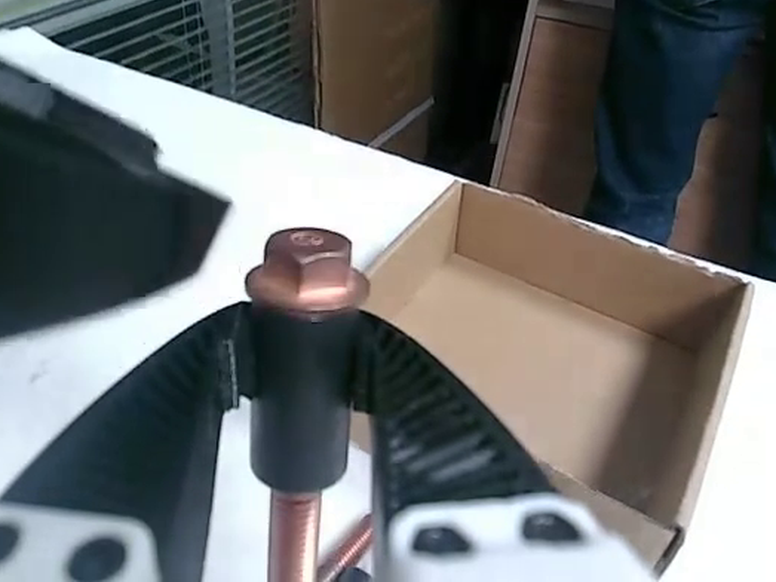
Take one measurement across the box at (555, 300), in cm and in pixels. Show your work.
Physical size ≈ 17.3 cm
Endpoints: (439, 199), (714, 437)
Size in pixels = √((714 - 439)² + (437 - 199)²) = 364 px
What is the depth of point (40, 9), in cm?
86.1
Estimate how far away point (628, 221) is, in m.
1.140
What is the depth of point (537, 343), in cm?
35.8
